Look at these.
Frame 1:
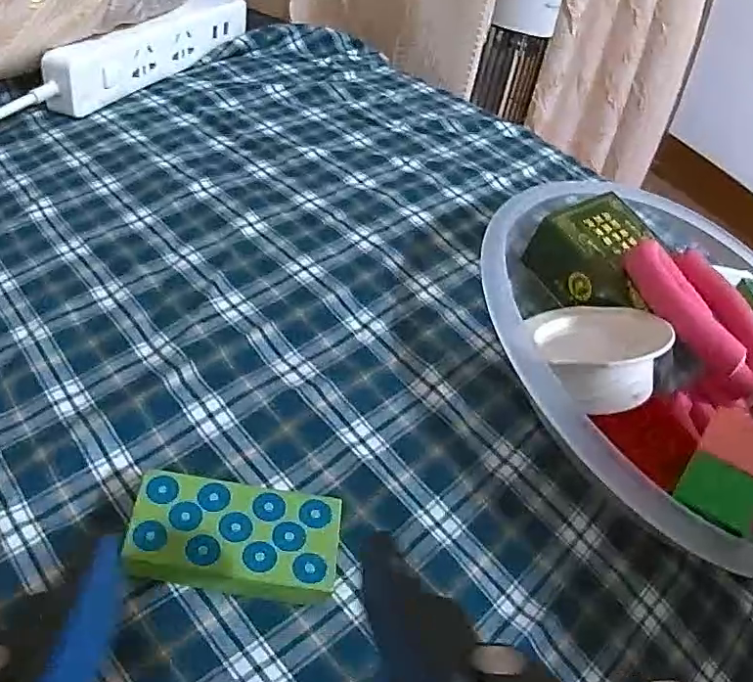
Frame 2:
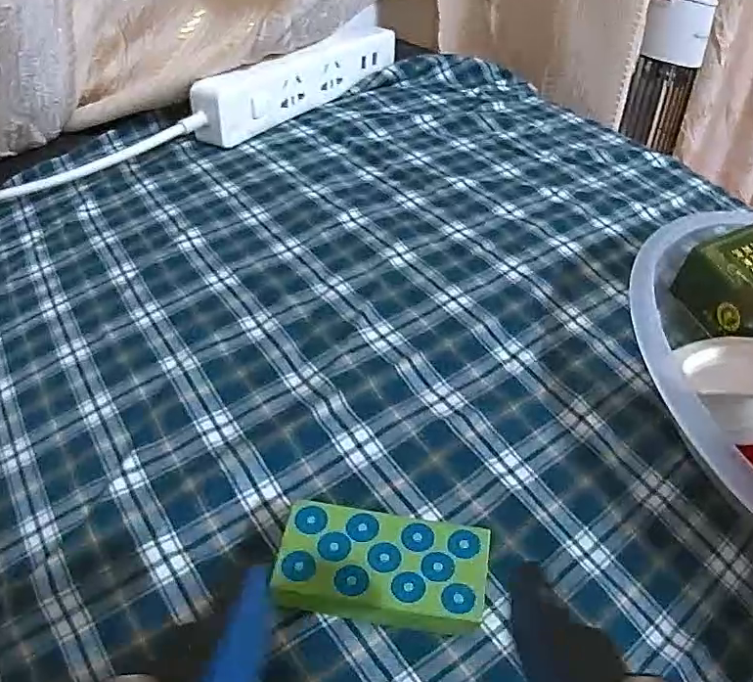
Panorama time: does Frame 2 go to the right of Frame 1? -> no
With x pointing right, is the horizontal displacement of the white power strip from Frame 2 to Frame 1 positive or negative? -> negative
